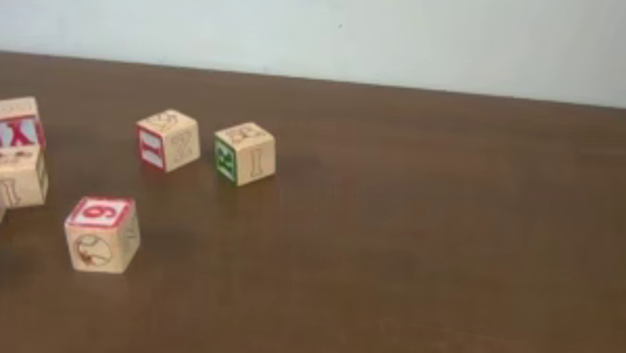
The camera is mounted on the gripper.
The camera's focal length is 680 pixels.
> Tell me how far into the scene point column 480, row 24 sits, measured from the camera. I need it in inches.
In this image, the depth of point column 480, row 24 is roughly 23.1in.
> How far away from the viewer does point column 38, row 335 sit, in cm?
The z-distance from the camera to point column 38, row 335 is 35.0cm.
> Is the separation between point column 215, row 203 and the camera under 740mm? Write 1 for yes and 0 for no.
1
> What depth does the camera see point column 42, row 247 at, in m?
Point column 42, row 247 lies at roughly 0.413m from the camera.
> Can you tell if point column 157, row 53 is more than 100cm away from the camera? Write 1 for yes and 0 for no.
0
